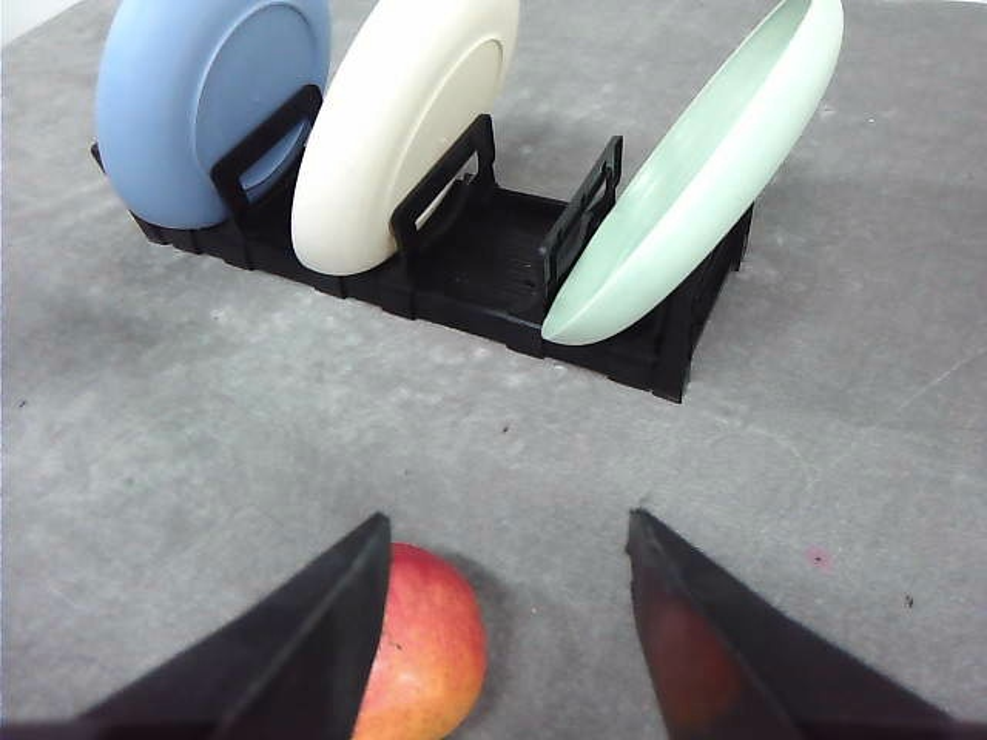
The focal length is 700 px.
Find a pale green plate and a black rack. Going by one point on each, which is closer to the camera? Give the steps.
Pale green plate: at (731, 139), depth ~ 23.9 cm
Black rack: at (485, 269), depth ~ 43.5 cm
Compare the depths: 23.9 < 43.5
Closer: pale green plate
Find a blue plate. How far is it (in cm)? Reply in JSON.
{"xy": [193, 70], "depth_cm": 37.0}
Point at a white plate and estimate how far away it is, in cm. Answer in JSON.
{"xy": [426, 62], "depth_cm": 31.7}
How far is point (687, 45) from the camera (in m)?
0.584
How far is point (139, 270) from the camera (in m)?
0.488
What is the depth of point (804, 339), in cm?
37.8
